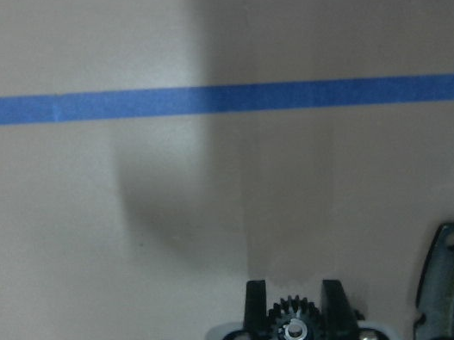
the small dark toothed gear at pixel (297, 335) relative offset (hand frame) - Right: 0.0 in, down: 0.2 in, back: 0.5 in
